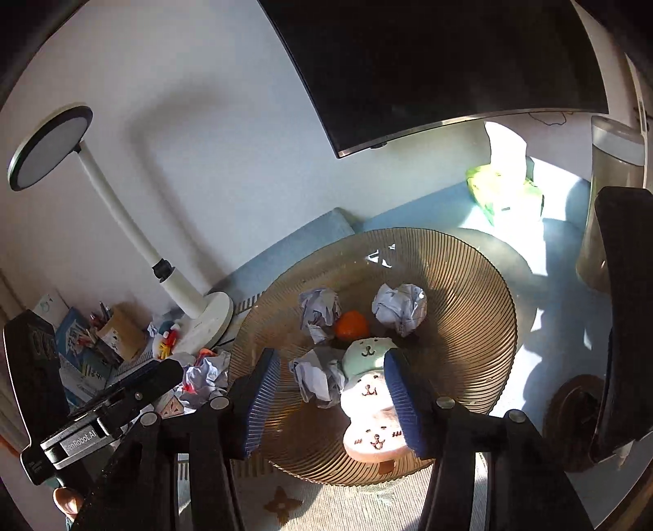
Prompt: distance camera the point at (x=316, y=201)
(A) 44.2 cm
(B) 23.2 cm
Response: (A)

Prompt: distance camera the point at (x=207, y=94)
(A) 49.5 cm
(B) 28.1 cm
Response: (B)

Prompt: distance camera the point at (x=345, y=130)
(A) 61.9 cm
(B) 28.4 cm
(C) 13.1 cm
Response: (B)

